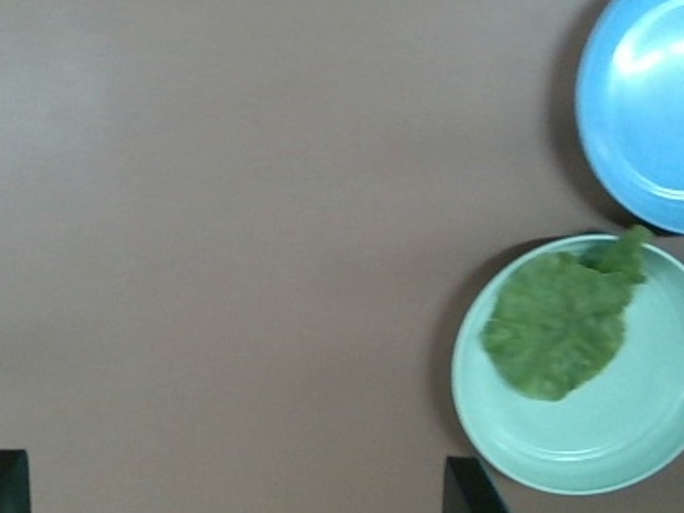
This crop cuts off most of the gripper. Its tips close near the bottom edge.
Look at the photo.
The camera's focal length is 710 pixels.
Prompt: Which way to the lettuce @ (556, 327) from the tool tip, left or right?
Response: right

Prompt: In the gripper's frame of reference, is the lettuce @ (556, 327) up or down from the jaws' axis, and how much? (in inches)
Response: down by 1.7 inches

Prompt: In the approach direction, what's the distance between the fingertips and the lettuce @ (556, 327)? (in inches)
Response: 13.8 inches

